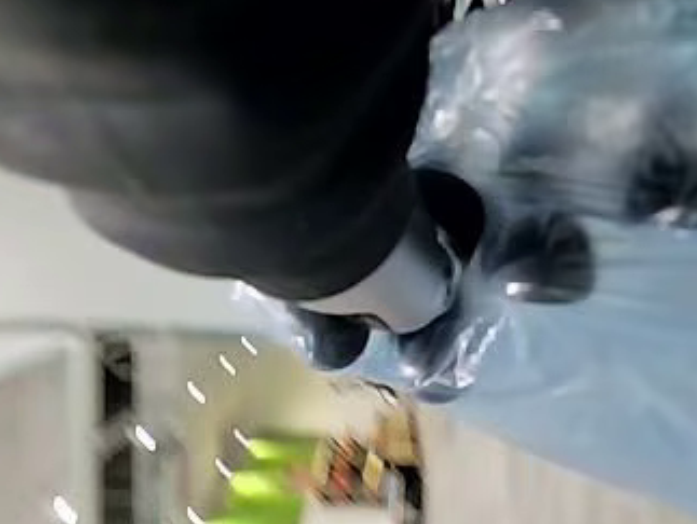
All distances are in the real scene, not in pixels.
How long would a straight line from the spot at pixel (285, 287) to the spot at pixel (149, 44) be? A rough figure will do. Answer: 3 centimetres
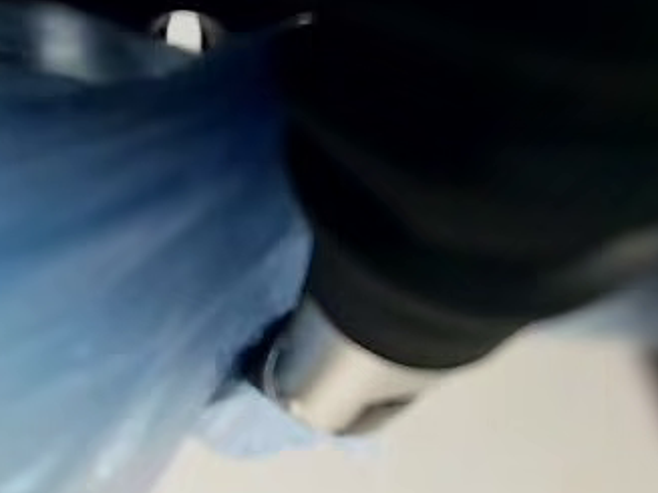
How long would a straight line from the spot at pixel (180, 135) to the spot at pixel (296, 304) be? A rough figure will do. Answer: 5 centimetres
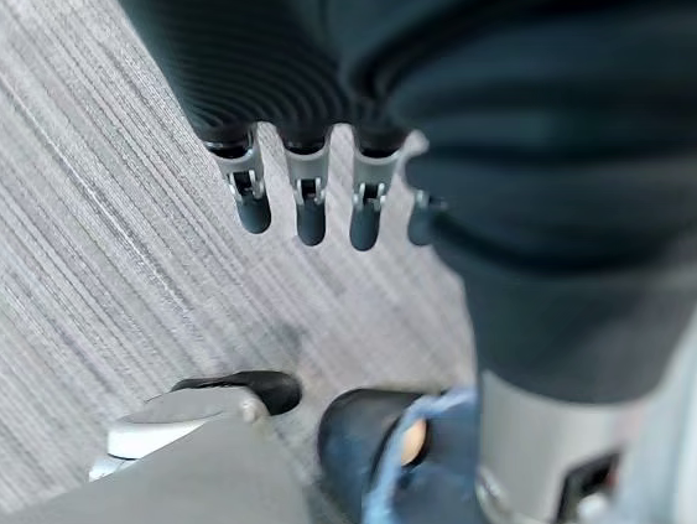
How long would a straight line from the spot at pixel (350, 325) to the spot at pixel (190, 387) be? A rough figure will do. Answer: 24 centimetres
